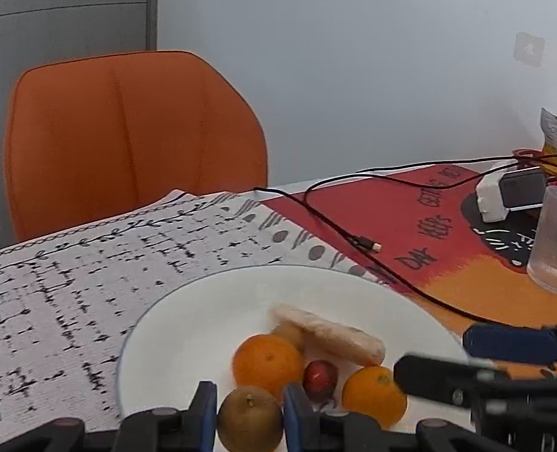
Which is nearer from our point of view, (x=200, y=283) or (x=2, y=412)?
(x=2, y=412)

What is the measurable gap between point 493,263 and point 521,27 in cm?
48.4

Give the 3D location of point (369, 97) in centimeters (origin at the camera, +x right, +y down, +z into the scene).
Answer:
(20.3, -29.0, 96.2)

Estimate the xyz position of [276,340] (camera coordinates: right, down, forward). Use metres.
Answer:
(-0.001, 0.065, 0.249)

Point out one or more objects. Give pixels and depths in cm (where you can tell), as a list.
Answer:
- round brownish-green fruit [249,421]: 11.8 cm
- orange chair [131,139]: 73.6 cm
- white plate [197,307]: 28.7 cm
- small dark red fruit [320,376]: 24.4 cm
- small brown fruit [290,334]

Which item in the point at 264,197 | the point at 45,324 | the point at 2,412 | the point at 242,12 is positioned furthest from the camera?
the point at 242,12

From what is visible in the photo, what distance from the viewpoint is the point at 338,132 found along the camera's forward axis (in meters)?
1.06

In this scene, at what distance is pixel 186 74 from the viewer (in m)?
0.78

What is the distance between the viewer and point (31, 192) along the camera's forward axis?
0.55 metres

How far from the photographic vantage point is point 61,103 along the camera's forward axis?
612 millimetres

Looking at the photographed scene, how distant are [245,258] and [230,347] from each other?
5.22 inches

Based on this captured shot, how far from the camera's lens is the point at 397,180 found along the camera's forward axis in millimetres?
664

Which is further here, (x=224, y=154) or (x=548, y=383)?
(x=224, y=154)

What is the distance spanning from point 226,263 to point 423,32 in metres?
0.69

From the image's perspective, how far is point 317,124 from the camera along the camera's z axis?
1103 mm

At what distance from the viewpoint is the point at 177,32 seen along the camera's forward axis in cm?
147.7

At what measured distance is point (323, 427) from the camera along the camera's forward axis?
3.91 inches

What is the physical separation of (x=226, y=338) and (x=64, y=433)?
0.21 metres
